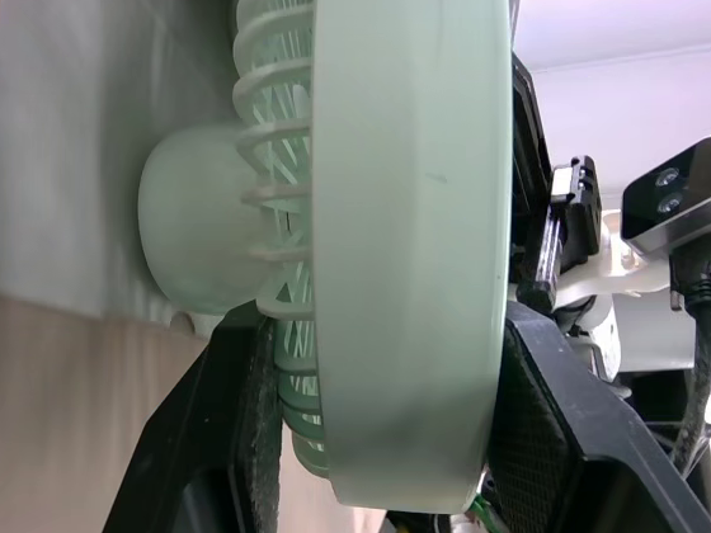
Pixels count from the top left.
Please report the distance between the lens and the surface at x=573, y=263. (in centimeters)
23.8 cm
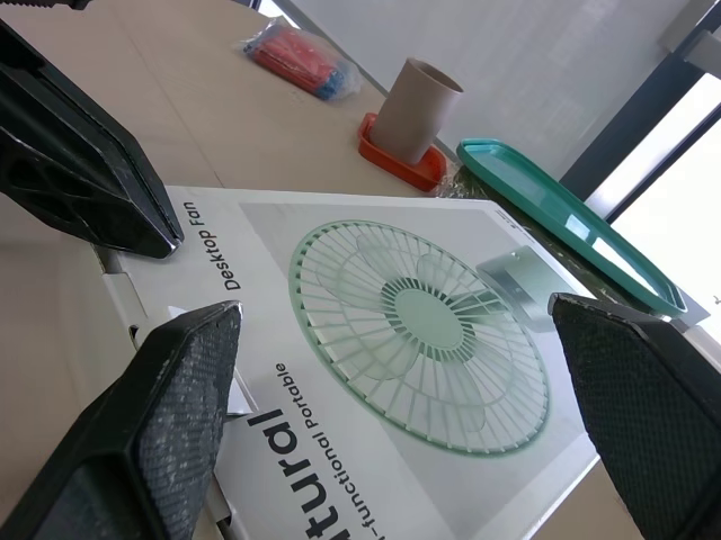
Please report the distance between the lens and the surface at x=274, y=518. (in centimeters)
9.4 cm
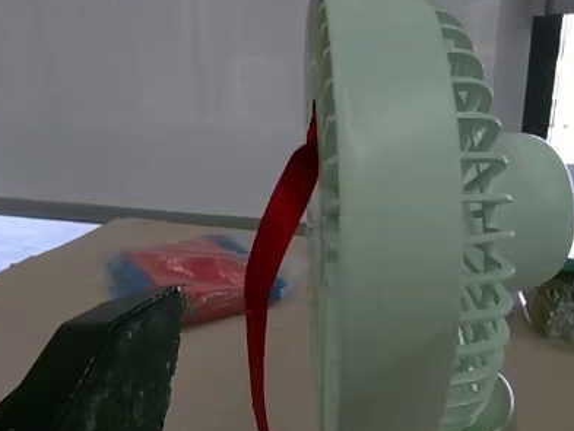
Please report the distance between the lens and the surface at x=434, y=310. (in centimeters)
10.6 cm
